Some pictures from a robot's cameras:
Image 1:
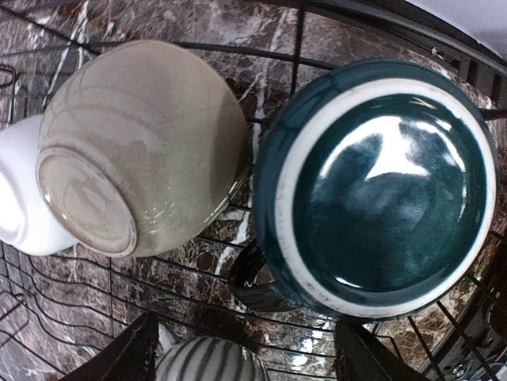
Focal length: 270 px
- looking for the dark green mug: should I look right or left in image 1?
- Right
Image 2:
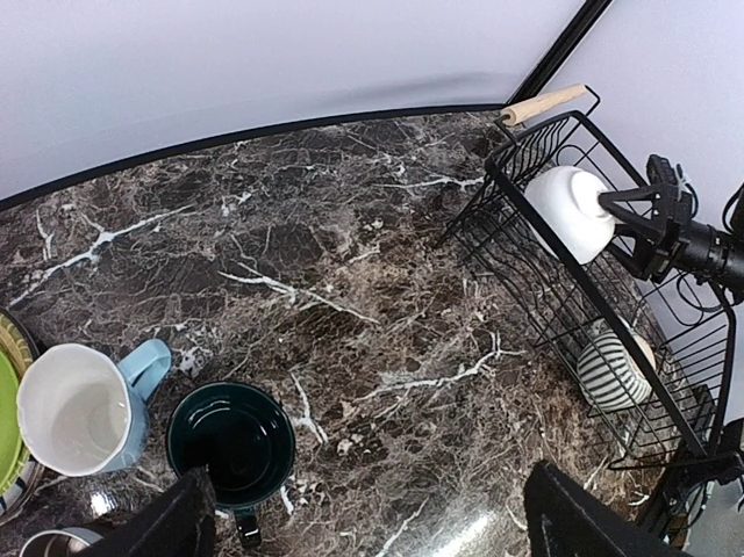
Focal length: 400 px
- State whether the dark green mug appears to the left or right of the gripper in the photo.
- Left
